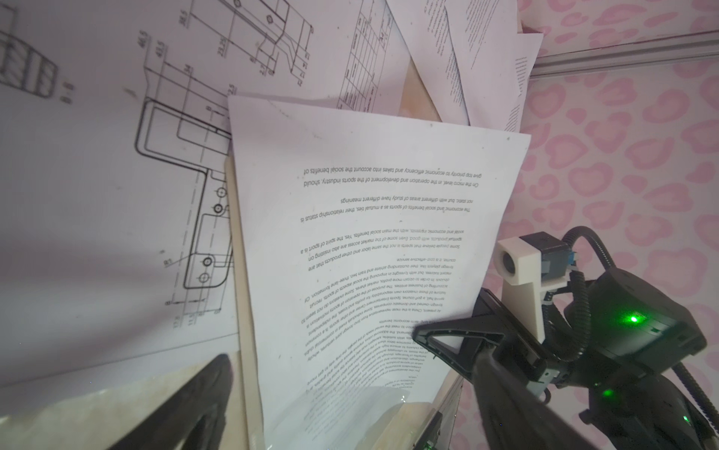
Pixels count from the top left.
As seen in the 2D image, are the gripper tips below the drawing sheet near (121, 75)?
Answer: yes
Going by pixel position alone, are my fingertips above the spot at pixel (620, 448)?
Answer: yes
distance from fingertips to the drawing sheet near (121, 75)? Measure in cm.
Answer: 12.0
